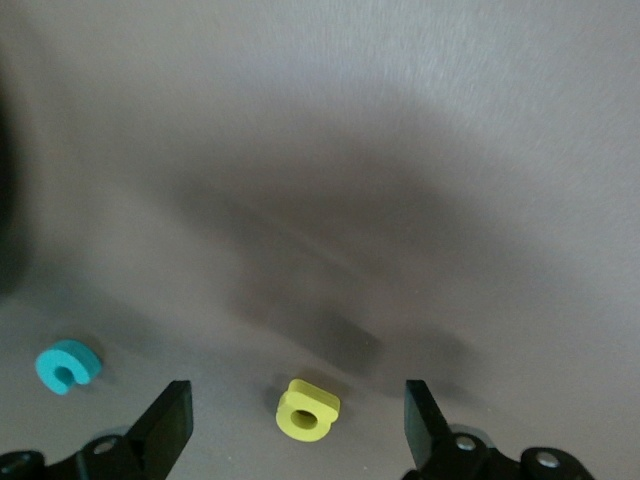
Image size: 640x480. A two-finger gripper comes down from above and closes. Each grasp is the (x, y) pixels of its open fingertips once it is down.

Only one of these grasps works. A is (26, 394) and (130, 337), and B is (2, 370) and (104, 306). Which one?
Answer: A

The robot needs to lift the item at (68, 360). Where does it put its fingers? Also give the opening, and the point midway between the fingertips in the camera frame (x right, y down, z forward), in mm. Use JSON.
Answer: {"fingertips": [[33, 328], [109, 394]], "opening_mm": 45, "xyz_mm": [-115, 54, 177]}

